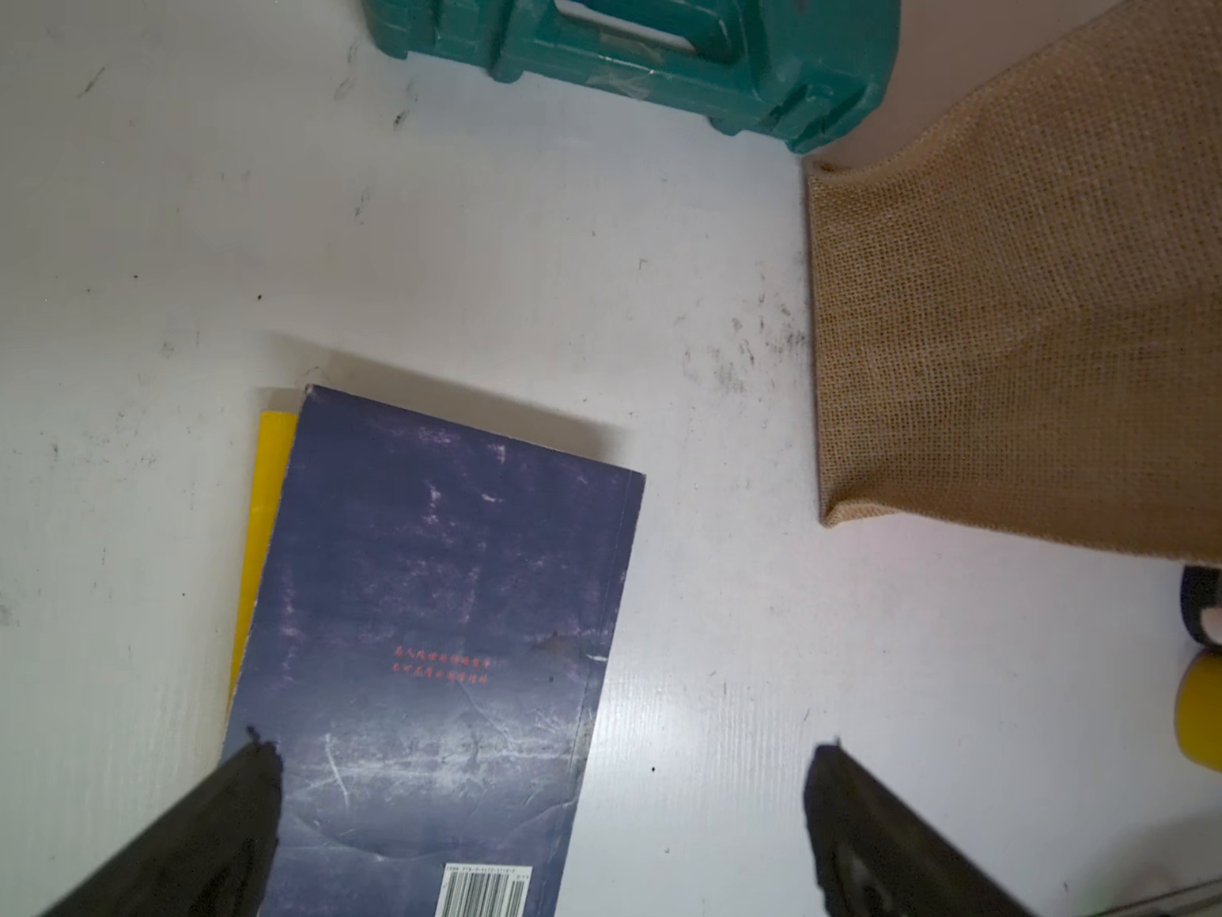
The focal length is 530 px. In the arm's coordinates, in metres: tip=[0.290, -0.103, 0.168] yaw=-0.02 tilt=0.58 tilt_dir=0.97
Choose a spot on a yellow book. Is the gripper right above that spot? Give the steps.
Yellow book: pixel (272, 509)
Spot straight below the gripper: (439, 611)
Gap right in the picture ≈ -0.063 m
Gap up in the picture ≈ 0.039 m
Picture right, in the arm's axes = (cos(yaw), sin(yaw)) = (cos(-0.02), sin(-0.02)) = (1.000, -0.020)
Picture up, in the arm's axes = (-sin(yaw), cos(yaw)) = (0.020, 1.000)
Move = gap right · picture right + gap up · picture up = -0.063 · (1.000, -0.020) + 0.039 · (0.020, 1.000) = (-0.062, 0.040) m
New position = tip + move = (0.290, -0.103) + (-0.062, 0.040) = (0.228, -0.063) m
Distance to move = √((-0.062)² + 0.040²) = 0.074 m
Lined up (within 0.02 m)? 0.074 ≥ 0.02, so no
